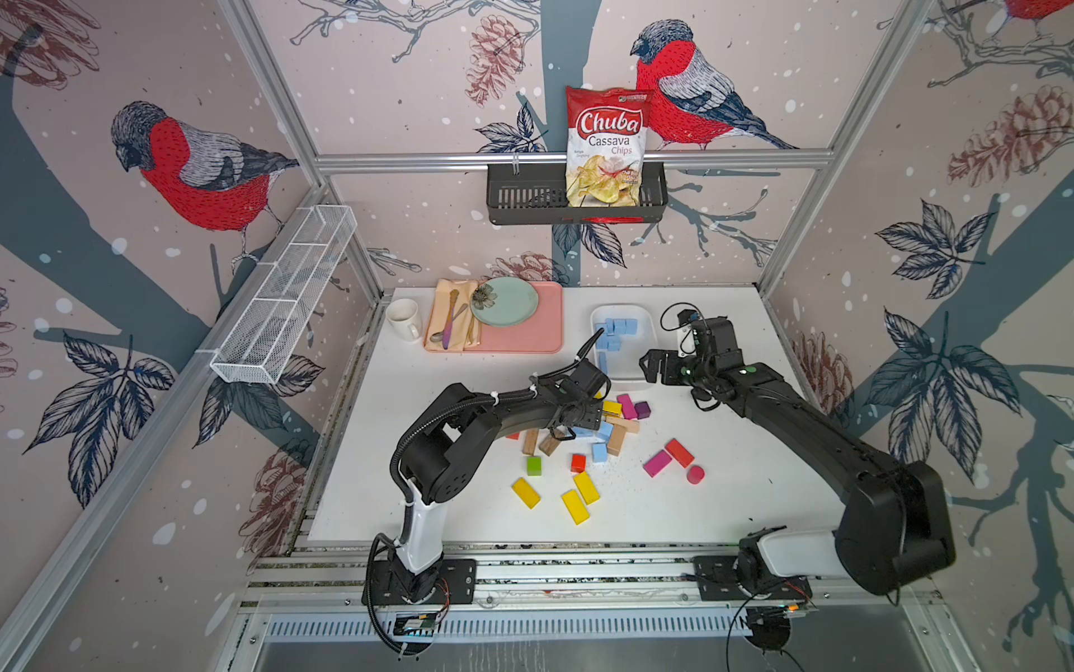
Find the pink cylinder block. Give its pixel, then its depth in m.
(695, 474), 0.859 m
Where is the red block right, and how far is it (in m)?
(686, 459), 0.888 m
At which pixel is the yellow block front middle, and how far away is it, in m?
(578, 511), 0.826 m
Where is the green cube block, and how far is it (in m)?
(534, 465), 0.879 m
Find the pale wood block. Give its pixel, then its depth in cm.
(630, 425), 93.6 cm
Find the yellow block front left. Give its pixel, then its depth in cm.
(531, 499), 83.7 cm
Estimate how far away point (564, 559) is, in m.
0.78
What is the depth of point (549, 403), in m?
0.66
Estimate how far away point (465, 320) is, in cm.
113.9
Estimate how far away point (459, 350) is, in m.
1.07
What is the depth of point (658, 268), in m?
1.22
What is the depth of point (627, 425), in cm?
93.4
